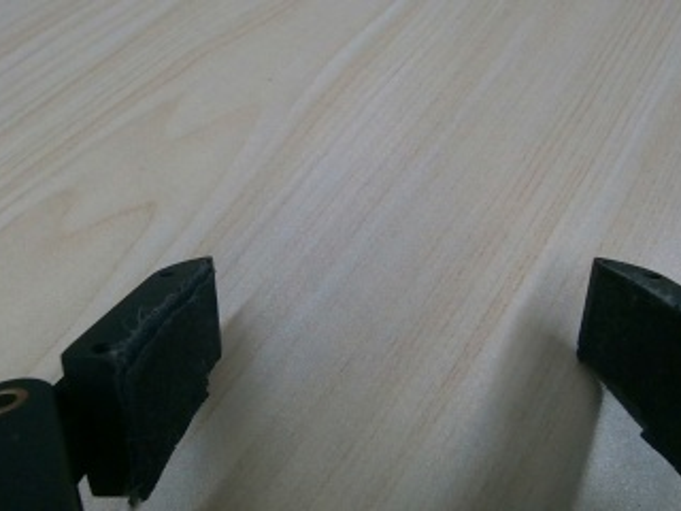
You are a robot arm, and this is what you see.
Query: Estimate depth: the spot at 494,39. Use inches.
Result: roughly 5.8 inches
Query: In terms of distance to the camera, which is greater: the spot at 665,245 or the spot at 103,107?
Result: the spot at 103,107
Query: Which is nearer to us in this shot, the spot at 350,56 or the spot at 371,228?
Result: the spot at 371,228
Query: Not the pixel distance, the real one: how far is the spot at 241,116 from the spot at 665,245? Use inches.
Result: roughly 4.7 inches
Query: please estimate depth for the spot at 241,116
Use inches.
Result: roughly 5.4 inches
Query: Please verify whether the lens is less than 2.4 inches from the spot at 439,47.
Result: nope
